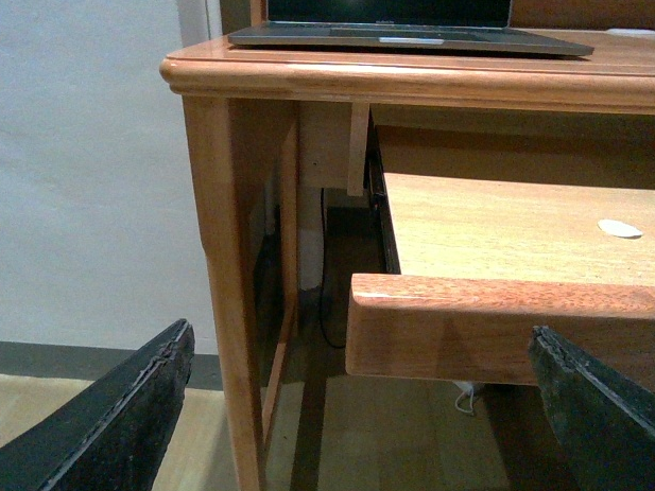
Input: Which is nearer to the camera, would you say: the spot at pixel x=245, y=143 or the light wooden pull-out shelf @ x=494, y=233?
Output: Pretty sure it's the light wooden pull-out shelf @ x=494, y=233.
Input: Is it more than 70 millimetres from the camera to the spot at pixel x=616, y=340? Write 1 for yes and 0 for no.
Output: 1
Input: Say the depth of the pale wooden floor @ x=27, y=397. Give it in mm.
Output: It's 857 millimetres away.
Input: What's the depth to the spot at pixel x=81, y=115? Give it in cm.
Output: Depth: 60.8 centimetres.
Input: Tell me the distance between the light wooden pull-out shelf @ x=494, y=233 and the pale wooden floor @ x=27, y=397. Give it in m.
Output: Around 0.991 metres.
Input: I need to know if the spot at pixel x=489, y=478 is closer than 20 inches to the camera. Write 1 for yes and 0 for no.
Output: 0
